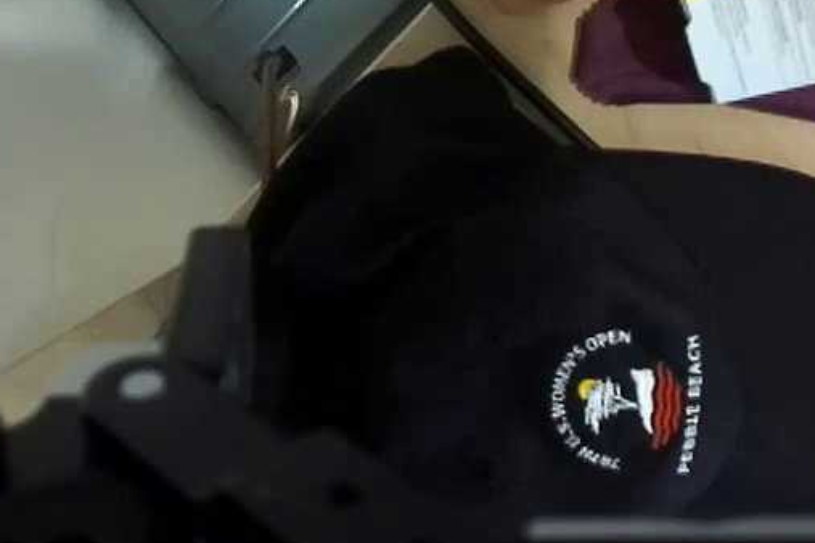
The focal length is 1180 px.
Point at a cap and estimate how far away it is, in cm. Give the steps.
Pixel: (587, 294)
Endpoints: (517, 515), (652, 153)
Size in the image = √((652 − 517)² + (515 − 153)²) = 386 px
True size ≈ 14.5 cm
Distance from the camera = focal length × true size / size in the image = 1180 × 14.5 / 386 = 44.3 cm
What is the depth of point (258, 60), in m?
1.126
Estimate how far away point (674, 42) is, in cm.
45.3
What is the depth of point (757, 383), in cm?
43.1
